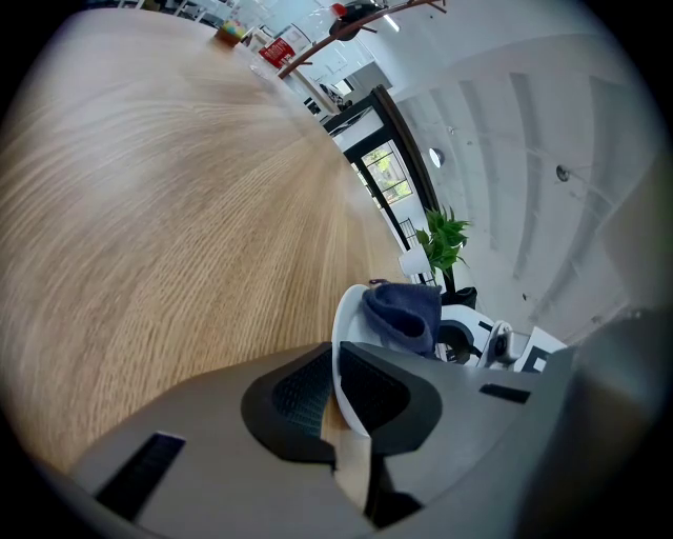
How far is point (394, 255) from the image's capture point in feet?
1.66

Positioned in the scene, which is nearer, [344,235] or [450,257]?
[344,235]

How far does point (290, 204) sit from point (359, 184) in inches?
14.87

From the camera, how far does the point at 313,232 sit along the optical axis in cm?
15.2

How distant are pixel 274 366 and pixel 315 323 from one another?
0.05m

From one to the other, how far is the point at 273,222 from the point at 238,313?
0.07 meters

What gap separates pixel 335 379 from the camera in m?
0.10

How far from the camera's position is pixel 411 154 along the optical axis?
1.713 feet

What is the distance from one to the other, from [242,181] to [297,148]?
0.452 ft

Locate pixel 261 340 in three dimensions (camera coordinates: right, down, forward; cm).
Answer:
(-3.8, 3.8, 7.4)

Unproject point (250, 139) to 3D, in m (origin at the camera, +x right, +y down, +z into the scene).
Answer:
(-0.079, -0.119, 0.115)

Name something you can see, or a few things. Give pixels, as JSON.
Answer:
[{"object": "cloth", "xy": [405, 313]}]

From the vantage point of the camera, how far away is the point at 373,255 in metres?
0.30

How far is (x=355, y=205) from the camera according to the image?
0.32 m

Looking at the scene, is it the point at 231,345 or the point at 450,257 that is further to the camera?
the point at 450,257

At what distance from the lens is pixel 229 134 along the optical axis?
95mm

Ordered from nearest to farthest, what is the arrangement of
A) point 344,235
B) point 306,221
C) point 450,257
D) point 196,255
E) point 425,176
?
point 196,255 → point 306,221 → point 344,235 → point 450,257 → point 425,176

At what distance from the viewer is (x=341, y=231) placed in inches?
8.21
